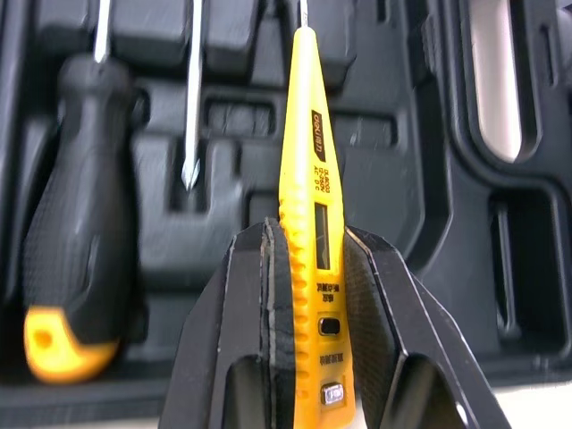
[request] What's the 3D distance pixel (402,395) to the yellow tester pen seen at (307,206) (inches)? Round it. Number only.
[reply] 2
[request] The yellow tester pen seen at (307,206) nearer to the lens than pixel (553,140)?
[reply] yes
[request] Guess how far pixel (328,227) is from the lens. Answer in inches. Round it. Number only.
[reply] 4
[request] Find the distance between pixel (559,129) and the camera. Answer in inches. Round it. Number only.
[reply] 5
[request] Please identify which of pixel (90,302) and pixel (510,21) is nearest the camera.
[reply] pixel (90,302)
